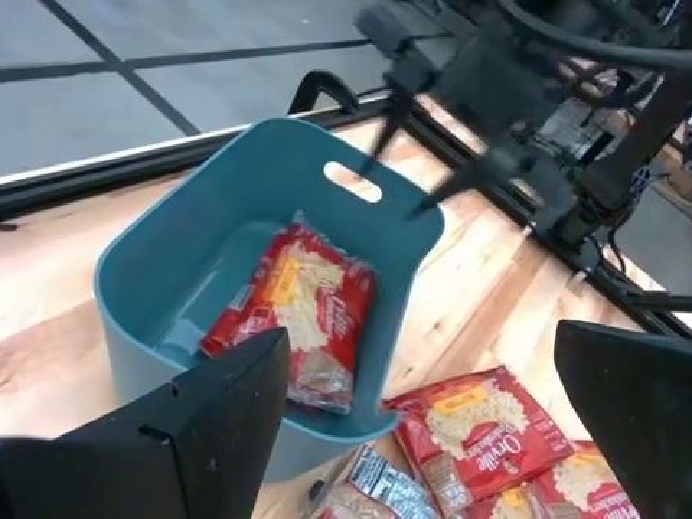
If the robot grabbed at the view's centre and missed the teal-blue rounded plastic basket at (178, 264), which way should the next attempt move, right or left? left
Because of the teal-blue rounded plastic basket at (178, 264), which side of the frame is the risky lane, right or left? left
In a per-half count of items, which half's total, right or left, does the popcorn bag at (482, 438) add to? right
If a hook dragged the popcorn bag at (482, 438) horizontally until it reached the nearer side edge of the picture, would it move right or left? right
